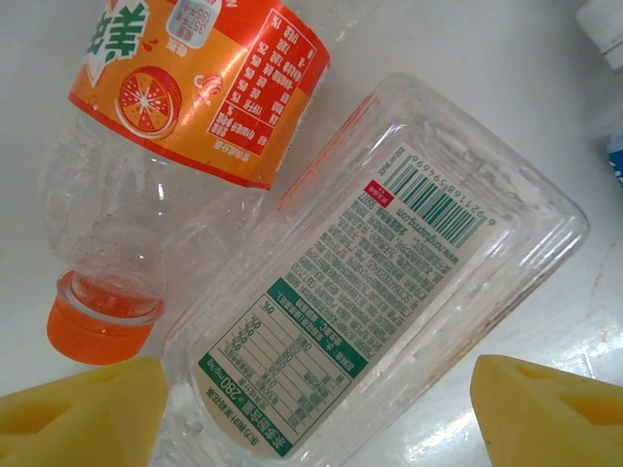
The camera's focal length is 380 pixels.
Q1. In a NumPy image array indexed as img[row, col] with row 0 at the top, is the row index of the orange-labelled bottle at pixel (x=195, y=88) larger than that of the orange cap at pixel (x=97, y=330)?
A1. no

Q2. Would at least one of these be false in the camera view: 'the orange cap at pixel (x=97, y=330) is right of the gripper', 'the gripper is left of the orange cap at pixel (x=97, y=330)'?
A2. yes

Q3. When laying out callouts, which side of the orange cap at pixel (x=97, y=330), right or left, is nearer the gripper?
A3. right

